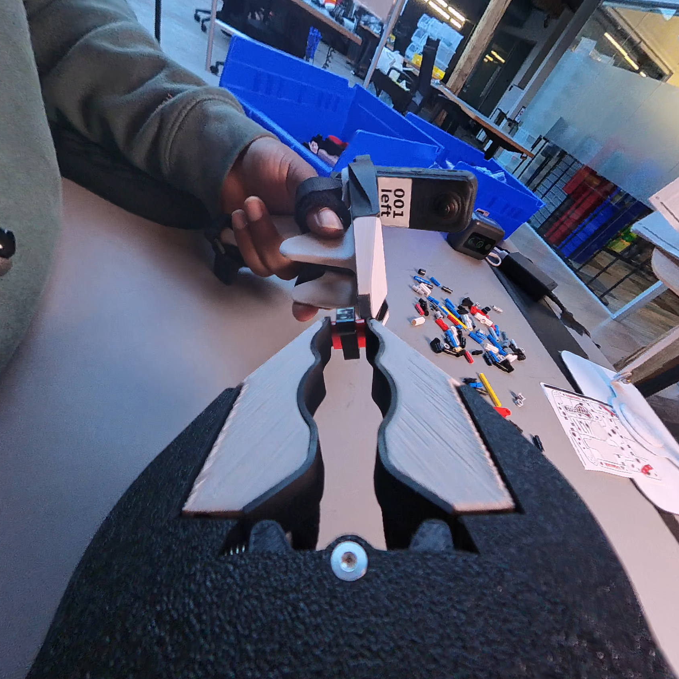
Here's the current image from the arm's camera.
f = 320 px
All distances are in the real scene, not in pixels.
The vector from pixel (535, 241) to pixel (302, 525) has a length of 5.06 m.
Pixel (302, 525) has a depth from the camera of 0.17 m.
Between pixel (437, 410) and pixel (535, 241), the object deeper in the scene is pixel (535, 241).
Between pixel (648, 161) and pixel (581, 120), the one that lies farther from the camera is pixel (581, 120).
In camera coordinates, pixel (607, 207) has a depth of 3.95 m.
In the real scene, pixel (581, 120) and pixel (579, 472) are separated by 5.87 m, point to point.
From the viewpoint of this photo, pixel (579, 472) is 0.29 m away.
